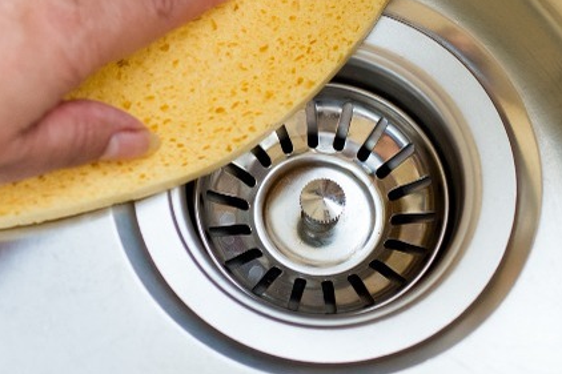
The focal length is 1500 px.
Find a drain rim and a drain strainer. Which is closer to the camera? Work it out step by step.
Drain rim: pixel (433, 289), depth ≈ 41.1 cm
Drain strainer: pixel (348, 212), depth ≈ 45.3 cm
Comparison: 41.1 < 45.3
Closer to the camera: drain rim
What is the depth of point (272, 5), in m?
0.44
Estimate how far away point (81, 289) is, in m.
0.43
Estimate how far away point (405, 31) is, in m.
0.44
